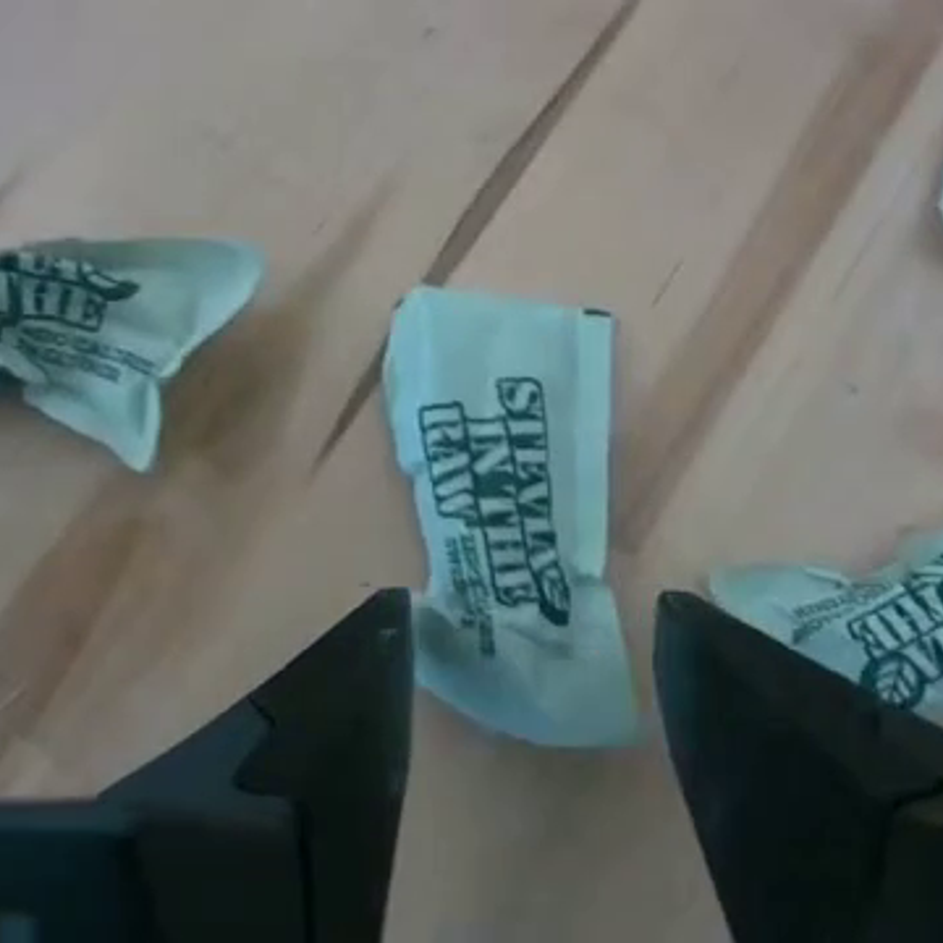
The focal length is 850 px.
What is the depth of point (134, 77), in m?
0.116
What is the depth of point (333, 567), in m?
0.114
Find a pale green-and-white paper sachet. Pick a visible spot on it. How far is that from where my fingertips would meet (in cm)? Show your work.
Where the fingertips would meet: pixel (539, 628), depth ≈ 11.0 cm
Pale green-and-white paper sachet: pixel (496, 370), depth ≈ 11.3 cm
Forward = object depth - fingertip depth = 11.3 - 11.0 = 0.3 cm
Right of the fingertips ≈ -0.5 cm
Down from the fingertips ≈ -3.4 cm
Total distance = √(forward² + right² + down²) = √(0.3² + (-0.5)² + (-3.4)²) = 3.4 cm
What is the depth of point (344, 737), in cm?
6.8
